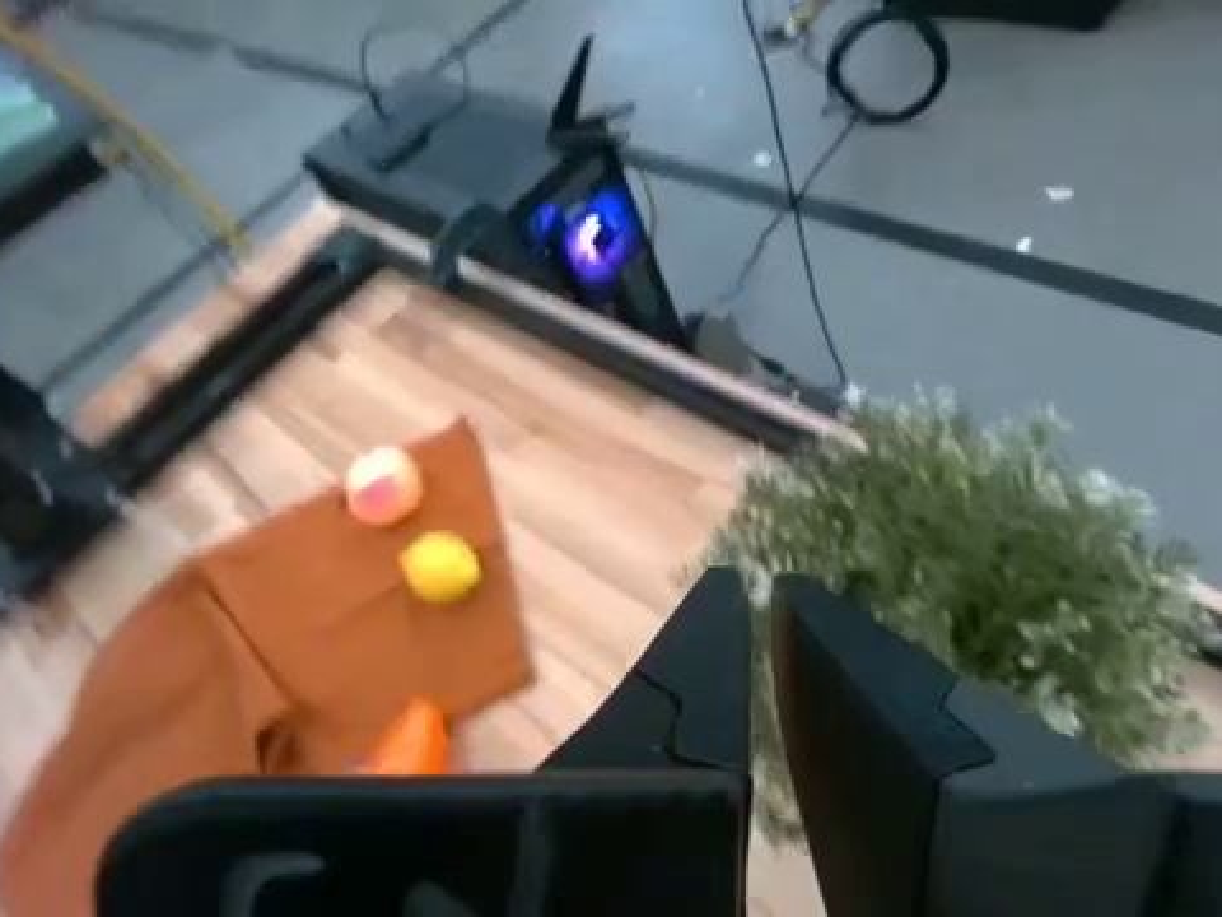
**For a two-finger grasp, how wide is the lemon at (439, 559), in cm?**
approximately 4.5 cm

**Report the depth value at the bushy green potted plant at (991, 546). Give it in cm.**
approximately 26.5 cm

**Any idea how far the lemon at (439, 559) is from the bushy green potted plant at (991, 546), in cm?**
approximately 36.0 cm

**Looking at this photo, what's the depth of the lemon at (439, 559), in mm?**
approximately 526 mm

